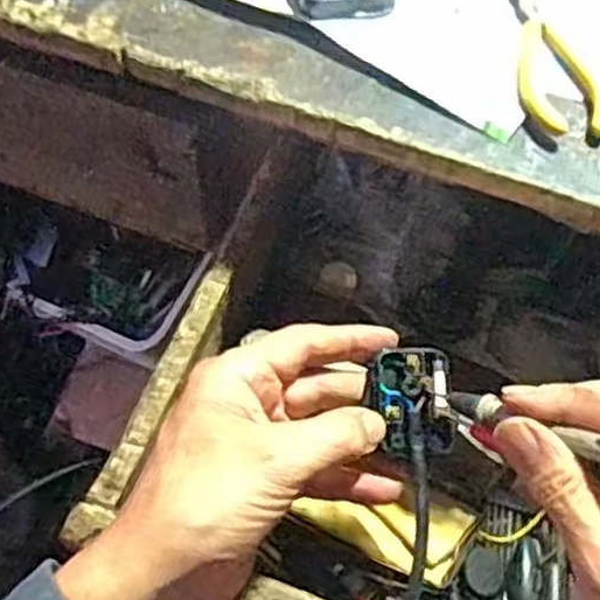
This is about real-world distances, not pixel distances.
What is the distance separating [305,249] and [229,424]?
0.176m

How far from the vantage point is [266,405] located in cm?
37.1

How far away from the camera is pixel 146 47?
1.316 feet

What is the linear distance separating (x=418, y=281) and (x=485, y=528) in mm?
145

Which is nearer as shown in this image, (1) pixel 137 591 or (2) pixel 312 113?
(1) pixel 137 591

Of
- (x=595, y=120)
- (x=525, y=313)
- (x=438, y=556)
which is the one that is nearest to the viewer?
(x=595, y=120)

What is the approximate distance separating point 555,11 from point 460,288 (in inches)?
6.56

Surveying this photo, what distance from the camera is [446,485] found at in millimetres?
460

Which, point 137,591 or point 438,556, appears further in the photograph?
point 438,556

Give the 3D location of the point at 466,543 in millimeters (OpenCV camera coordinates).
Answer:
(91, 133, 461)

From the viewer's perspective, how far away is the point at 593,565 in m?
0.291

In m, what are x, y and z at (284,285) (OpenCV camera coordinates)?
(-0.009, -0.009, 0.504)

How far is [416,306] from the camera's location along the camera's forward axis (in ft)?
1.658

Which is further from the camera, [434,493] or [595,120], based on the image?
[434,493]

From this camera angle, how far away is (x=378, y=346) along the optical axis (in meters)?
0.391

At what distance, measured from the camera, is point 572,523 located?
0.298m

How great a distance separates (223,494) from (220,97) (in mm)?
186

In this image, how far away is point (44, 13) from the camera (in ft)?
1.358

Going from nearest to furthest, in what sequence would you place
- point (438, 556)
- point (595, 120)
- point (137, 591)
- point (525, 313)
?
point (137, 591)
point (595, 120)
point (438, 556)
point (525, 313)

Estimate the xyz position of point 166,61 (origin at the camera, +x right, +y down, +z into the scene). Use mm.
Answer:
(-63, -113, 398)

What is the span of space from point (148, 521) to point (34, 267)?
2.242ft

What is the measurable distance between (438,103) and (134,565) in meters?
0.240

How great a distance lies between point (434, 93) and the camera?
39.1 cm
